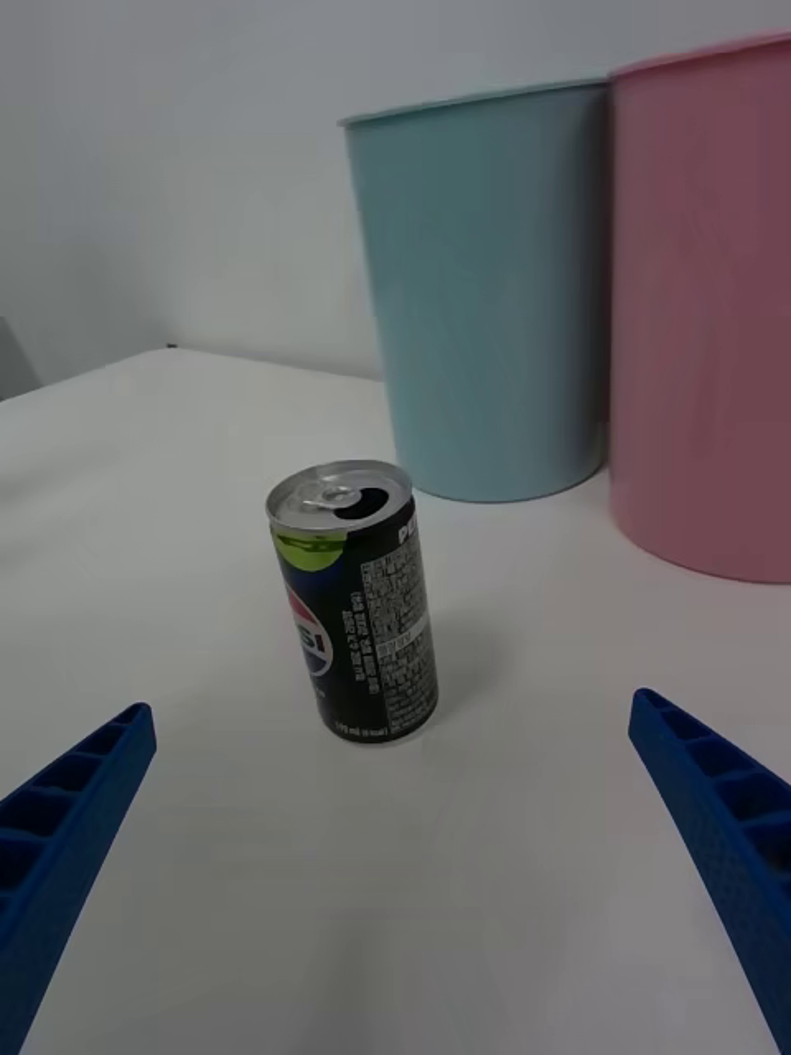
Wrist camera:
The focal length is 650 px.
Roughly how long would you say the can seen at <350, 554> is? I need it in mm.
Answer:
~111 millimetres
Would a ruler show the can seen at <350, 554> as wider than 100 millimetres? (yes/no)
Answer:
no
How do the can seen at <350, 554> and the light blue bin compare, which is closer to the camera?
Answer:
the can
